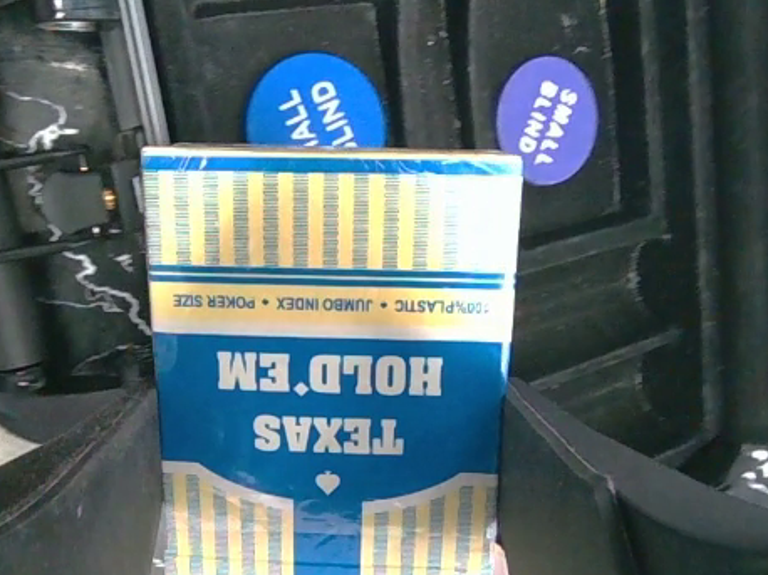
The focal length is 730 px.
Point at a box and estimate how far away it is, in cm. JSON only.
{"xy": [332, 255], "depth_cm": 12.6}
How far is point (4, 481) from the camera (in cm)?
8.9
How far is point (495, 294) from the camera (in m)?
0.126
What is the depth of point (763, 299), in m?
0.270
